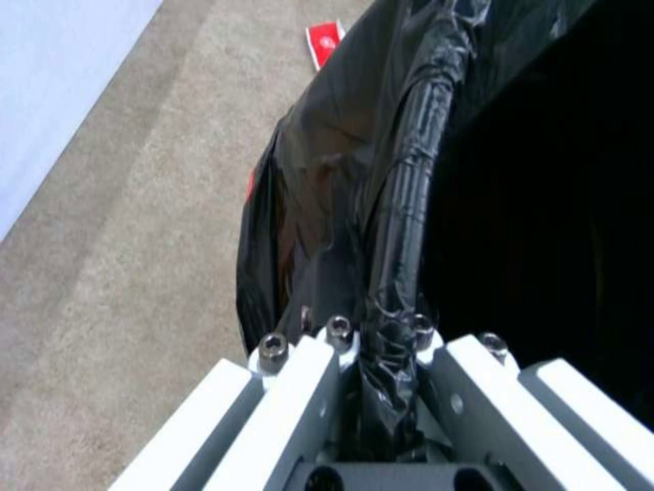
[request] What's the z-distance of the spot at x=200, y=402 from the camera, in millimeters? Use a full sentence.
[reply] The camera is separated from the spot at x=200, y=402 by 69 millimetres.
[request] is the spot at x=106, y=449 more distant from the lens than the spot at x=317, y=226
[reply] Yep
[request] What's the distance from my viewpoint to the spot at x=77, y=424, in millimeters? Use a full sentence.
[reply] The distance from the camera to the spot at x=77, y=424 comes out to 429 millimetres.
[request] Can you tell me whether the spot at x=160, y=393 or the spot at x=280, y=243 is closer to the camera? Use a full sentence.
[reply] In this photo, of the spot at x=160, y=393 and the spot at x=280, y=243, the one closer to the camera is the spot at x=280, y=243.
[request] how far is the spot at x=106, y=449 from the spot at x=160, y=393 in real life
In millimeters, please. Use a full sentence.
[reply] The real-world distance between the spot at x=160, y=393 and the spot at x=106, y=449 is approximately 77 millimetres.
